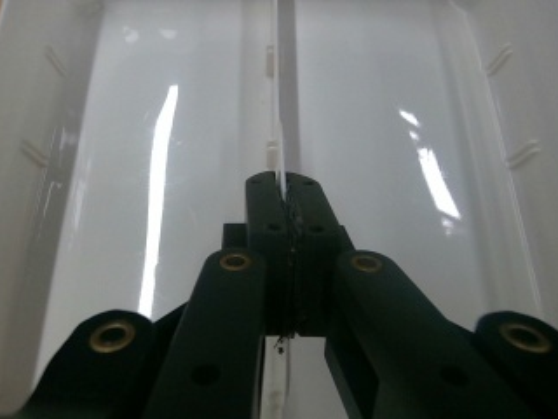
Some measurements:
the spot at pixel (x=6, y=185) distance from lens (mm): 161
depth at the spot at pixel (x=42, y=89) (mm): 183
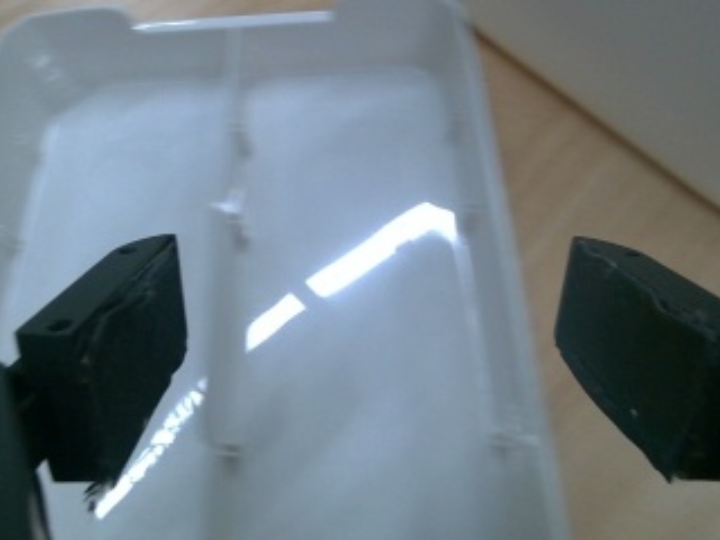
the tray at (x=507, y=280) distance from lens (mm): 169
depth at the spot at pixel (x=46, y=322) (mm): 68
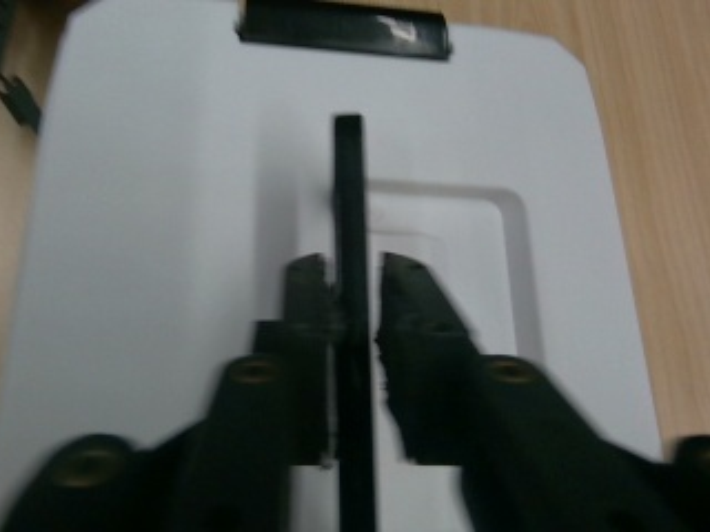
the spot at pixel (x=196, y=96) distance from lens (mm): 152
depth at the spot at pixel (x=247, y=295) (mm): 133
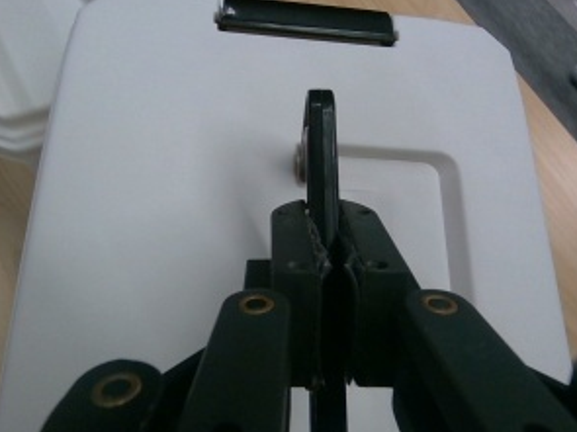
the spot at pixel (x=227, y=337) distance from lens (mm): 63
depth at the spot at pixel (x=570, y=98) (mm): 1300
